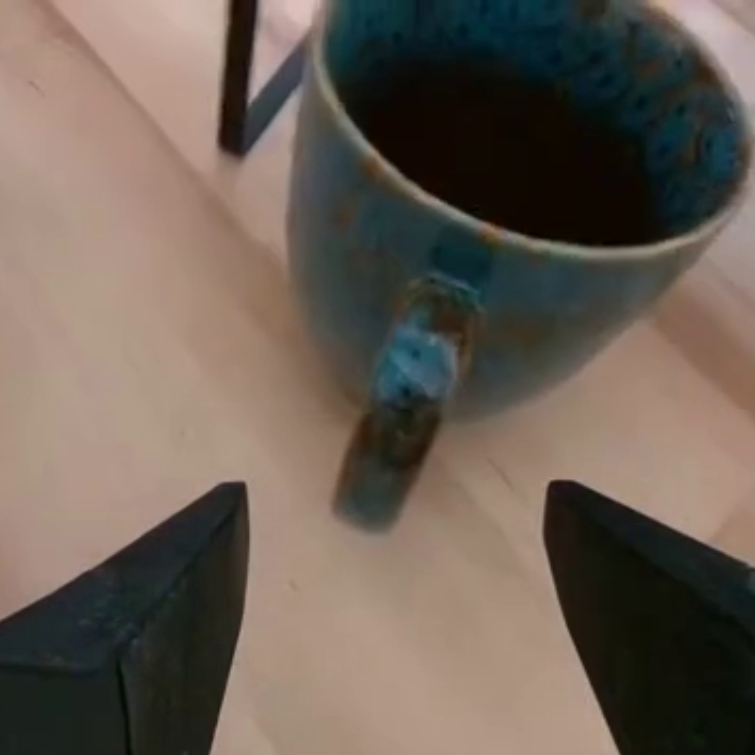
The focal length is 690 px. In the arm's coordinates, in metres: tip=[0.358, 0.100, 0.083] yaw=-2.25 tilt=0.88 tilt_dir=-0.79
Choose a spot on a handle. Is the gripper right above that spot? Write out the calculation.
Handle: at (414, 414)
Going straight down, the gripper lands at: (328, 626)
Offset right in the image: about 0.003 m
Offset up in the image: about 0.018 m
Image right, in the arm's axes = (cos(yaw), sin(yaw)) = (cos(-2.25), sin(-2.25)) = (-0.628, -0.778)
Image up, in the arm's axes = (-sin(yaw), cos(yaw)) = (0.778, -0.628)
Move = offset right * image right + offset up * image up = 0.003 * (-0.628, -0.778) + 0.018 * (0.778, -0.628) = (0.012, -0.014) m
Goal = tip + move = (0.358, 0.100) + (0.012, -0.014) = (0.370, 0.086) m
Length of the move = sqrt(0.012^2 + (-0.014)^2) = 0.018 m
Lined up (within 0.02 m)? 0.018 < 0.02, so yes
